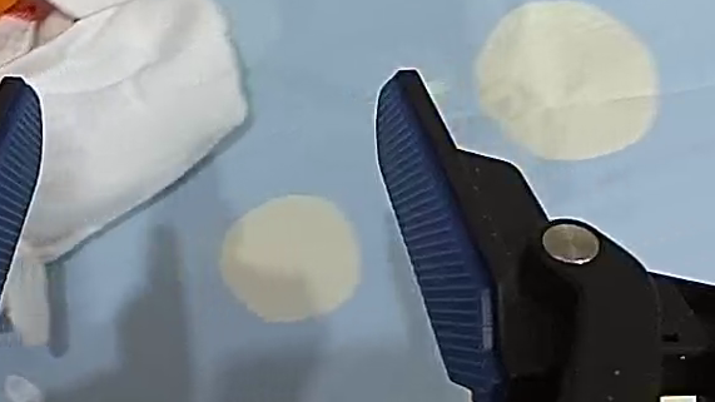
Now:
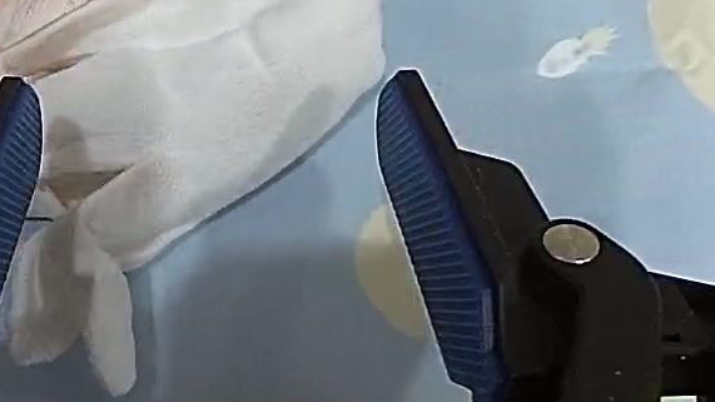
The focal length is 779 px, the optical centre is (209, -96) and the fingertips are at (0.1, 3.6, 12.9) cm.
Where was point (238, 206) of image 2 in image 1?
[133, 214]
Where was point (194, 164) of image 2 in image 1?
[95, 180]
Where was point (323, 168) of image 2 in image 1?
[203, 186]
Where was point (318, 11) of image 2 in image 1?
[184, 67]
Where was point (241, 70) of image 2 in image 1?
[127, 110]
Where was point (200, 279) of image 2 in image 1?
[105, 270]
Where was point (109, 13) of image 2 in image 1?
[34, 65]
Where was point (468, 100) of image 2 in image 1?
[326, 137]
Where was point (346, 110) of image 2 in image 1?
[217, 142]
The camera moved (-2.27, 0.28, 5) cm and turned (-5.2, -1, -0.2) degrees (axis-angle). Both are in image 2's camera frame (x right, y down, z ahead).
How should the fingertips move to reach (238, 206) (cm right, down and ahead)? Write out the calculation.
Same point in image 1: (133, 214)
Lens distortion: too large to triangulate
Depth ≈ 15.0 cm
Right of the camera ≈ 0.6 cm
Down from the camera ≈ 6.2 cm
Offset = (right, down, depth) - fingertips = (0.6, 6.2, 15.0) - (0.1, 3.6, 12.9) = (0.5, 2.6, 2.1) cm
Between the fingers? no
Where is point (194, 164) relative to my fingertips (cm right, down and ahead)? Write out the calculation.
Same point in image 1: (95, 180)
Lens distortion: too large to triangulate
Depth ≈ 13.5 cm
Right of the camera ≈ -0.3 cm
Down from the camera ≈ 4.7 cm
Offset = (right, down, depth) - fingertips = (-0.3, 4.7, 13.5) - (0.1, 3.6, 12.9) = (-0.4, 1.1, 0.6) cm
Between the fingers? maybe
